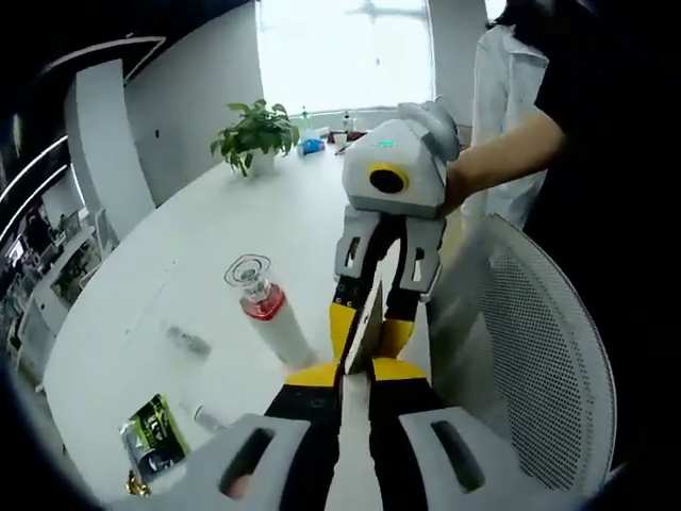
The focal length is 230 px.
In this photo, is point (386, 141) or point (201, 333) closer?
point (386, 141)

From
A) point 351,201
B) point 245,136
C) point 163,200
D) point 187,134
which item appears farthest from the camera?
point 163,200

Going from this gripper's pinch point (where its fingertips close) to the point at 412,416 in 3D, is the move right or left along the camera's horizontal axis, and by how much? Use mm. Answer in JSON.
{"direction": "right", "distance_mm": 23}

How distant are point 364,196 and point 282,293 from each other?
4.70 inches

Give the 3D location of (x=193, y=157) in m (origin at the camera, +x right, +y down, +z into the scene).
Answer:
(-1.995, -1.293, 2.265)

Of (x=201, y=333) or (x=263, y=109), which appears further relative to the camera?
(x=263, y=109)

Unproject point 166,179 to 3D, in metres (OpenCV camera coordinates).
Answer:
(-2.661, -1.133, 2.439)

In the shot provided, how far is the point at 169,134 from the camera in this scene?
2.02 meters

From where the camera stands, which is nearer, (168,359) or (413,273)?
(413,273)

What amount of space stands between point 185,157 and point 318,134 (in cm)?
235.6

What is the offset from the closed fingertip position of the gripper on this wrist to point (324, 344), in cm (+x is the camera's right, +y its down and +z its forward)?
(-2.6, 7.5, 17.5)

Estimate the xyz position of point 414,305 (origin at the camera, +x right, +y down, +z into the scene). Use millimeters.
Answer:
(48, 34, 148)

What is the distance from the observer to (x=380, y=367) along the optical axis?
0.10 meters

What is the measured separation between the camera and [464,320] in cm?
27.3

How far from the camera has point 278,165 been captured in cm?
100.7

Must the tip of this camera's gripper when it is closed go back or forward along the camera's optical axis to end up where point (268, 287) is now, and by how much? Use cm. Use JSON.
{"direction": "forward", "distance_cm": 7.5}

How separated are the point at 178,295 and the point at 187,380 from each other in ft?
0.70

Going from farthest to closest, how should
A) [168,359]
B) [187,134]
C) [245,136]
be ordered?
1. [187,134]
2. [245,136]
3. [168,359]

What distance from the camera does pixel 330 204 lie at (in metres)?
0.62

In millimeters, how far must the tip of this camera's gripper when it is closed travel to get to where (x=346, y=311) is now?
40

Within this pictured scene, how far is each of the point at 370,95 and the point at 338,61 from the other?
50.2 centimetres

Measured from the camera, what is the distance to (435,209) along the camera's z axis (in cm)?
15.0

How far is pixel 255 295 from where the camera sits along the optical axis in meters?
0.19

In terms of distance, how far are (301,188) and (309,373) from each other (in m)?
0.71

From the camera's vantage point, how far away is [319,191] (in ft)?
2.30

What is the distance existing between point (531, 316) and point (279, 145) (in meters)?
1.01

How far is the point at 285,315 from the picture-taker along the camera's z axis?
0.21 metres
